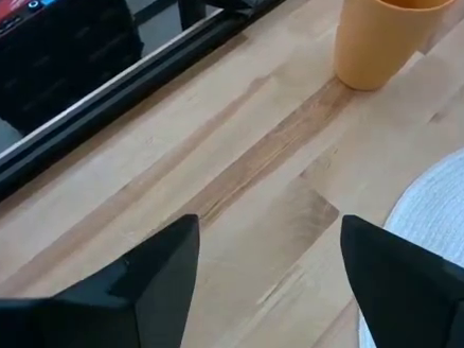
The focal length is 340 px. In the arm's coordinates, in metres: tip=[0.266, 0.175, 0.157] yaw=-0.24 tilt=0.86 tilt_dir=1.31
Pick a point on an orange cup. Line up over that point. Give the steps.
Orange cup: pixel (378, 55)
Where the gripper would land: (248, 301)
Gap right in the picture ≈ 0.110 m
Gap up in the picture ≈ 0.187 m
Picture right, in the arm's axes = (cos(yaw), sin(yaw)) = (cos(-0.24), sin(-0.24)) = (0.971, -0.238)
Picture up, in the arm's axes = (-sin(yaw), cos(yaw)) = (0.238, 0.971)
Move = gap right · picture right + gap up · picture up = 0.110 · (0.971, -0.238) + 0.187 · (0.238, 0.971) = (0.151, 0.155) m
Target = tip + move = (0.266, 0.175) + (0.151, 0.155) = (0.417, 0.330) m
Length of the move = √(0.151² + 0.155²) = 0.216 m
Lined up before the move (within 0.02 m)? 0.216 ≥ 0.02, so no
